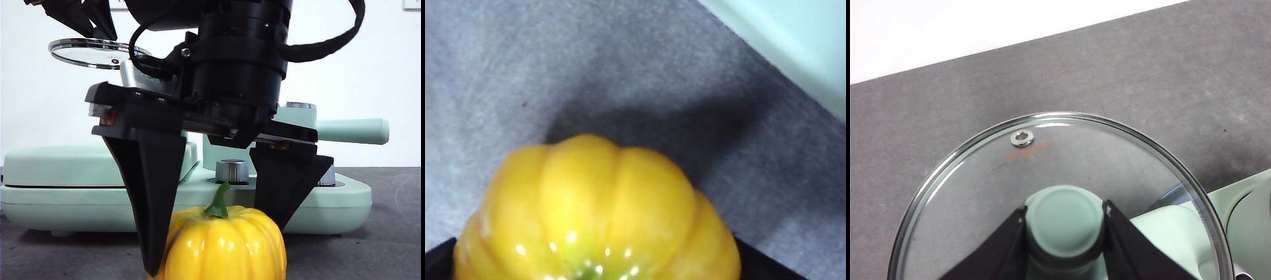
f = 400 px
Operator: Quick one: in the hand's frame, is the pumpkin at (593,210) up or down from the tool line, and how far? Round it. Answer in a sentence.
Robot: In the end effector frame, the vertical misalignment between the approach axis and the pumpkin at (593,210) is 1 inch up.
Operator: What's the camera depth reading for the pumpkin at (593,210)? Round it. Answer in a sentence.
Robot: The scene depth at the pumpkin at (593,210) is 3 inches.
